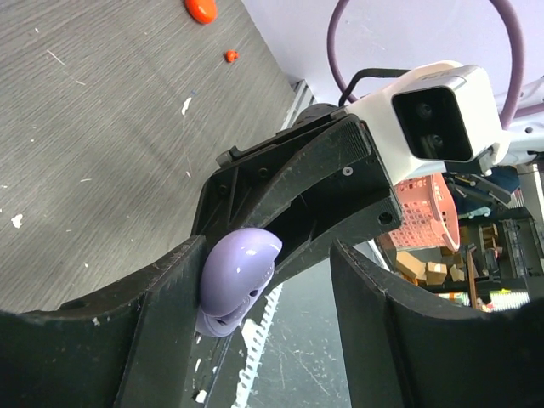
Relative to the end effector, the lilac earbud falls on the left.
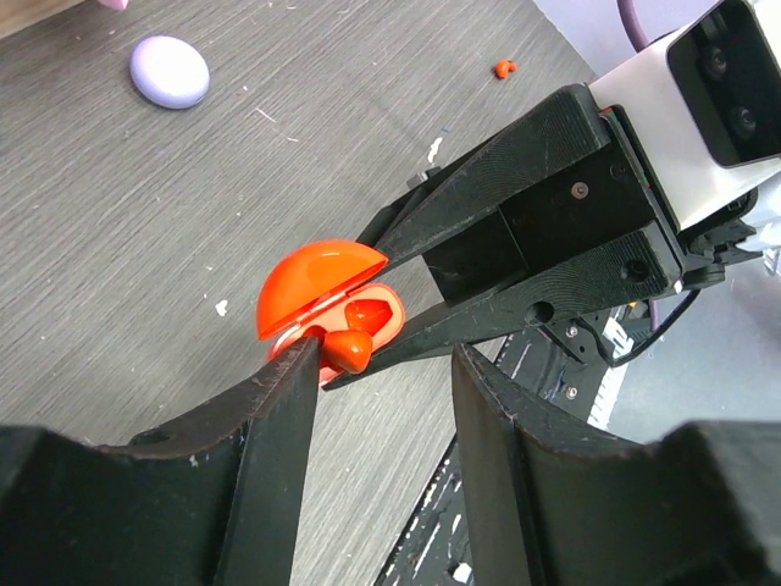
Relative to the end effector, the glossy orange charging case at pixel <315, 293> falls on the left.
